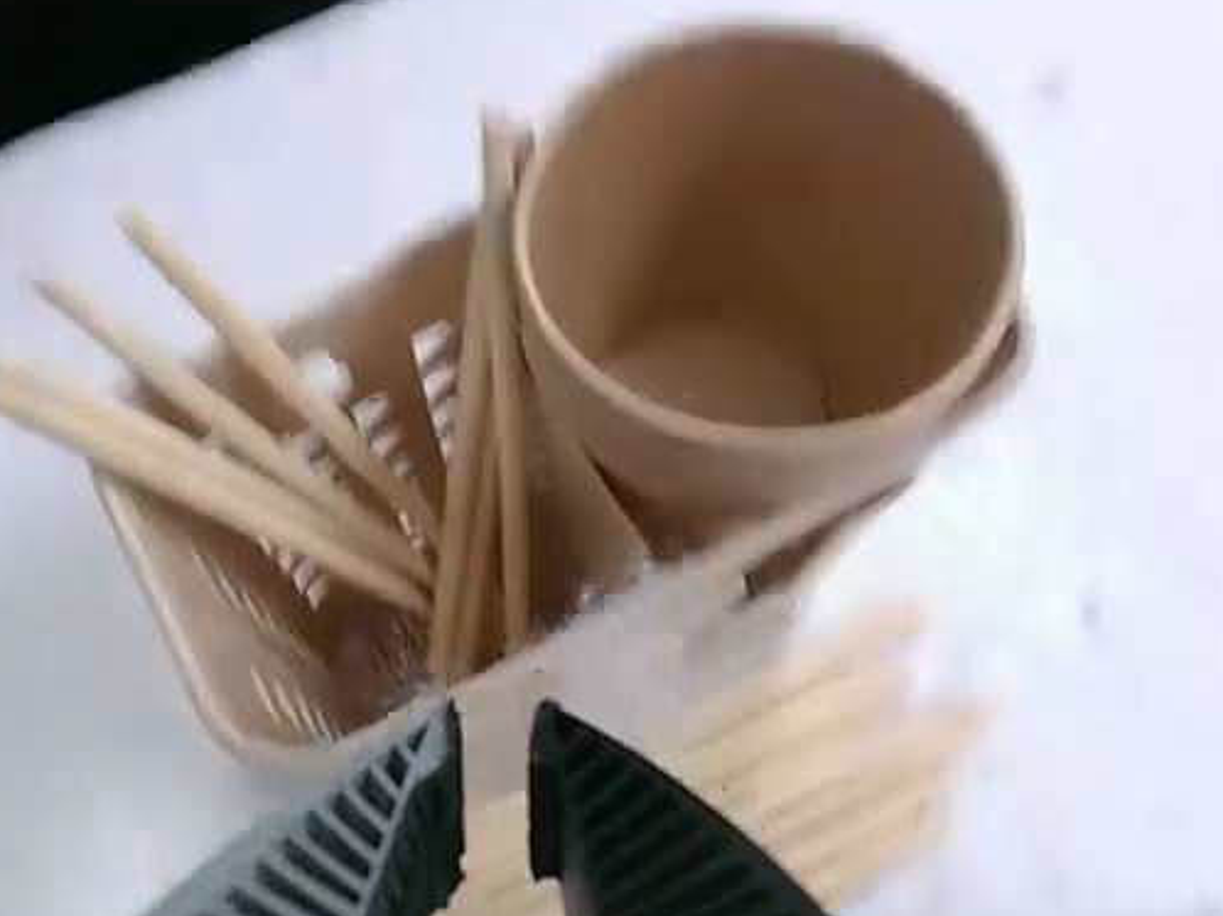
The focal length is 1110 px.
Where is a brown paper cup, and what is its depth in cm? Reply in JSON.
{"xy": [767, 232], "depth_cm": 22.6}
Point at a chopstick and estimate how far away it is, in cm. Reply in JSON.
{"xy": [109, 430], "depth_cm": 18.6}
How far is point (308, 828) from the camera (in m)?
0.106
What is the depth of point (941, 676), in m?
0.328
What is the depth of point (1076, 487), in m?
0.348
